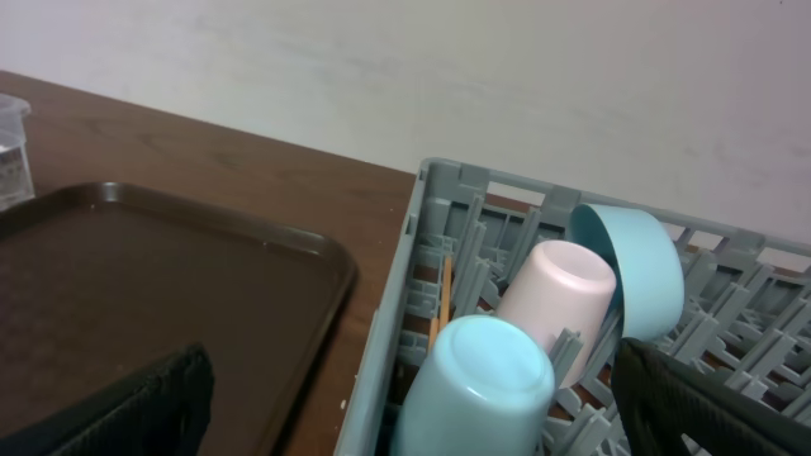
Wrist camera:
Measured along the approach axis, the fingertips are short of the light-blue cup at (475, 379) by 6.0 centimetres.
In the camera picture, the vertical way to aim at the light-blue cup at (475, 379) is down.
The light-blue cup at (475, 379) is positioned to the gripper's right.
